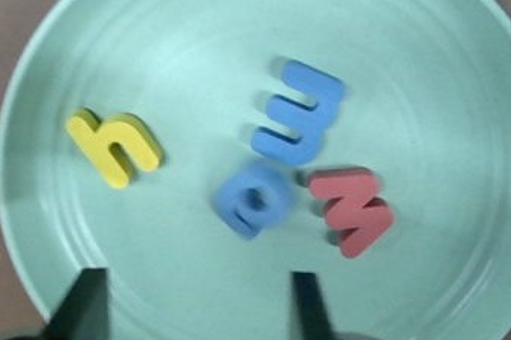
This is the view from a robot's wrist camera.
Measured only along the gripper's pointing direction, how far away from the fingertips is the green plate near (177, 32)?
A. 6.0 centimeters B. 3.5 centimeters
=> A.
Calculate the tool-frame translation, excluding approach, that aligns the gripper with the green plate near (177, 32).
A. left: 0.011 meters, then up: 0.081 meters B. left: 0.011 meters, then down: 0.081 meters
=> A.
